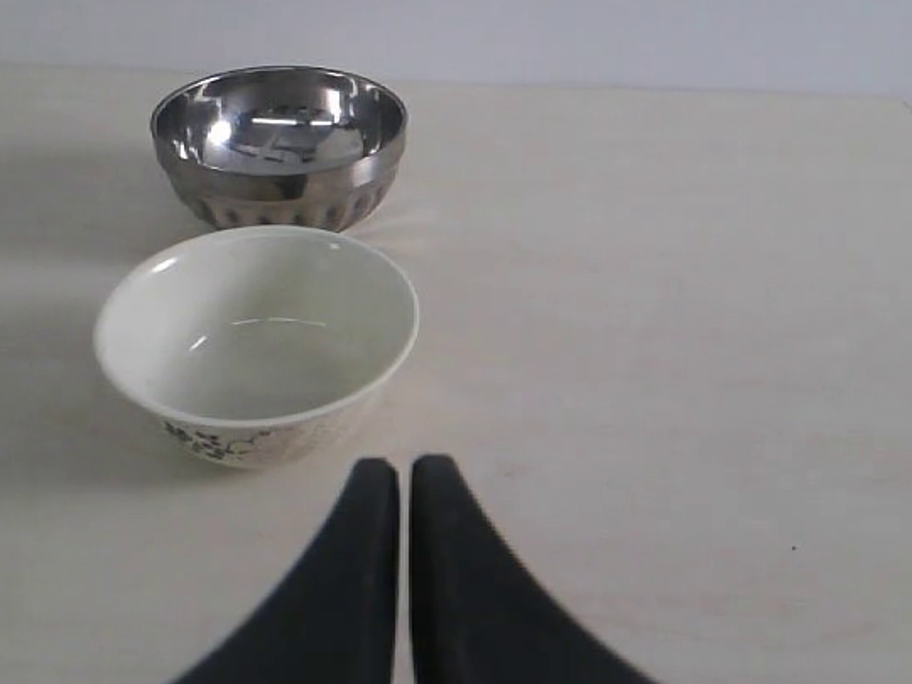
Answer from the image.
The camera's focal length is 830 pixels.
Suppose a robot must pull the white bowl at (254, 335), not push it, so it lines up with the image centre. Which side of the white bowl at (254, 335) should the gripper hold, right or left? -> right
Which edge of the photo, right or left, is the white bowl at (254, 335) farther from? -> right
